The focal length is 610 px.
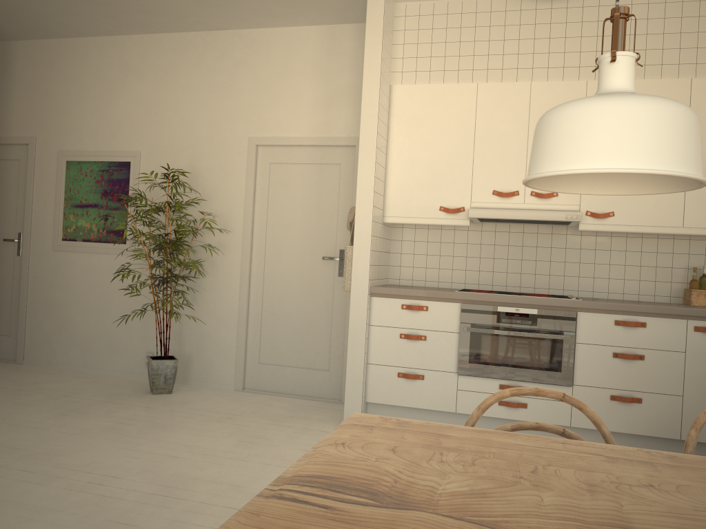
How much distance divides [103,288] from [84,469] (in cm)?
250

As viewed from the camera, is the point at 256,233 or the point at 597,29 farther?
the point at 256,233

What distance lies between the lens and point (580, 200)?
391 cm

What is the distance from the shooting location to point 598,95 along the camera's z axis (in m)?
0.77

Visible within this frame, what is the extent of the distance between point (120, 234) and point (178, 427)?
6.77 feet

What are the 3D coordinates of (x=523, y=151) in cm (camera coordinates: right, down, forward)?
(111, -71, 399)

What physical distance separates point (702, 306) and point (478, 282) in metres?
1.40

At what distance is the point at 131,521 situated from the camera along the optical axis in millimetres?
2460

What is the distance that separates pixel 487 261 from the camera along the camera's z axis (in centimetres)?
437

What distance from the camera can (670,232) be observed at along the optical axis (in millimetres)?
3758

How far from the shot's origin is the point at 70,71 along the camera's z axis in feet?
17.5

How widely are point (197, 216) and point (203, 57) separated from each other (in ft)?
4.28

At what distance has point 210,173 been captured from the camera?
4.97 metres

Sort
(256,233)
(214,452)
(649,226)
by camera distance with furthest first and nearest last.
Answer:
(256,233) → (649,226) → (214,452)

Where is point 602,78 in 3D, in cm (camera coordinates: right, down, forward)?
(33, -24, 82)

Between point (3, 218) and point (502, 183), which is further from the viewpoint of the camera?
point (3, 218)

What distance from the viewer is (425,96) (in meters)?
4.17

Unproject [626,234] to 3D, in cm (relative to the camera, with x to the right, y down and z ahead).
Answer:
(185, -17, 413)

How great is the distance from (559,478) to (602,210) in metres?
3.17

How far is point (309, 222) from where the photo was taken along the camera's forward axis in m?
4.78

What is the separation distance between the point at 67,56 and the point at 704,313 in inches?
209

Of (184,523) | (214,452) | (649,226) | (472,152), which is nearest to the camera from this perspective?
(184,523)

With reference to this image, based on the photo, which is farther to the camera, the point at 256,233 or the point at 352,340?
the point at 256,233
